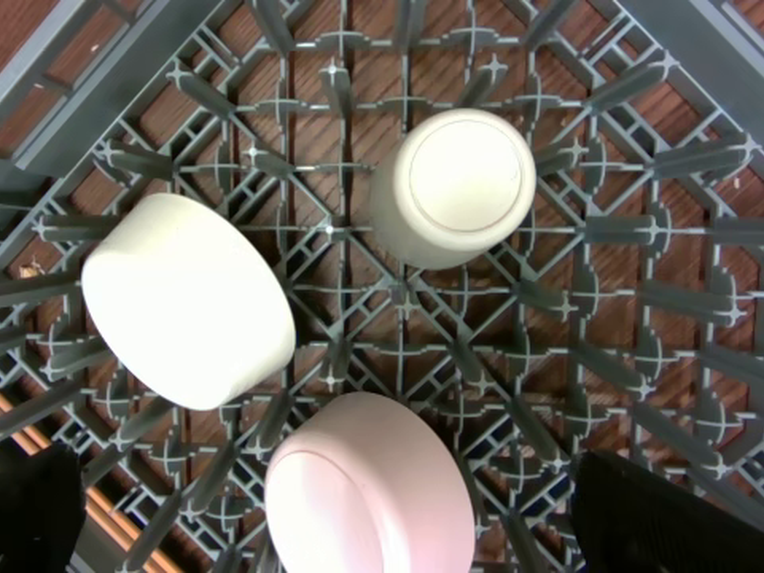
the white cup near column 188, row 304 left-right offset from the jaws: left: 0.06 m
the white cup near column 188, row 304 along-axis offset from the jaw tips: 0.14 m
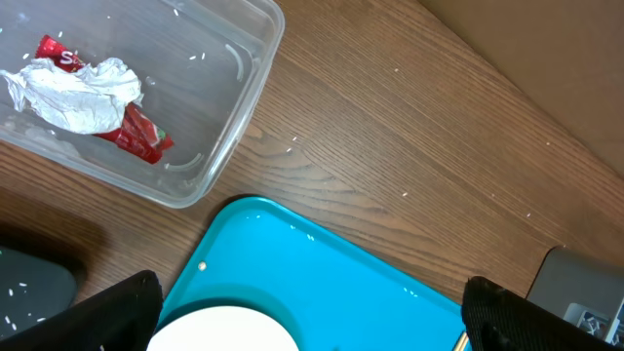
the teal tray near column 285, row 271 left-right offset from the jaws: left: 0.03 m
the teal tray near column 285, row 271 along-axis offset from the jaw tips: 0.21 m
